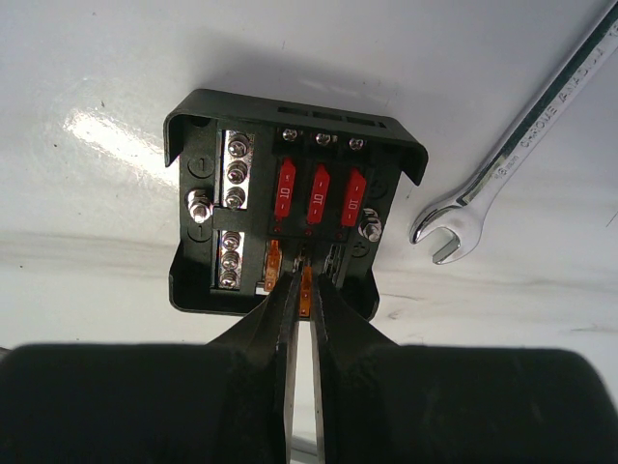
The point at (x=492, y=283) or the point at (x=313, y=168), which one's closer? Answer in a sentence.
The point at (x=313, y=168) is closer to the camera.
What is the distance between the camera and the point at (x=456, y=447)? Tell me briefly.
2.9 centimetres from the camera.
Estimate depth: the point at (x=511, y=39). Tell me briefly.
About 14.2 centimetres from the camera.
